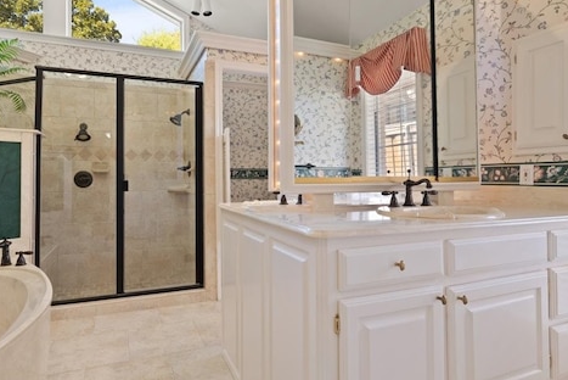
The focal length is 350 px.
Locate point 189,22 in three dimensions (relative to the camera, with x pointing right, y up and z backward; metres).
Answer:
(-1.23, 2.14, -4.36)

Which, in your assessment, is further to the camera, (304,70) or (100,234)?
(100,234)

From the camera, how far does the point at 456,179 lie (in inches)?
81.2

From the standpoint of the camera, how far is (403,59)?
1.95m

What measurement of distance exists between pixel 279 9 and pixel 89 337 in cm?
237

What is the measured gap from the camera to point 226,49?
3.06 meters

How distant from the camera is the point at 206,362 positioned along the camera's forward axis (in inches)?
78.7

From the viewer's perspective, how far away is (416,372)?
1184 millimetres

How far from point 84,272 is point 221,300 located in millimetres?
1870

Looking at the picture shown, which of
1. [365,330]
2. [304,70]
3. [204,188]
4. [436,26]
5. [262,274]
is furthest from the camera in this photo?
[204,188]

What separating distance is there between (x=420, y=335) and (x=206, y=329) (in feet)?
5.62

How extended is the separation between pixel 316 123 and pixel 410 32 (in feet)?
2.64

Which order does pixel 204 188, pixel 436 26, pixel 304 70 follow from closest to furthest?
pixel 304 70, pixel 436 26, pixel 204 188

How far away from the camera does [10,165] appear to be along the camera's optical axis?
224 centimetres

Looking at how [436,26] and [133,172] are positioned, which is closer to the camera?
[436,26]

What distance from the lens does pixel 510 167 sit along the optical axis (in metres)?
2.14

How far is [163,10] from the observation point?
4.29 m

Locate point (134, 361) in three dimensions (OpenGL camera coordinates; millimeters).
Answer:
(-894, -1017, -1987)

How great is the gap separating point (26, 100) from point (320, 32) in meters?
2.52

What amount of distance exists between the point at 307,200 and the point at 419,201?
2.09ft

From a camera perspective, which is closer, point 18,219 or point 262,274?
point 262,274

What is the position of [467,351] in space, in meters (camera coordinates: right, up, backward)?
(0.65, -0.58, -1.29)

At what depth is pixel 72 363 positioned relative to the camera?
6.33 ft
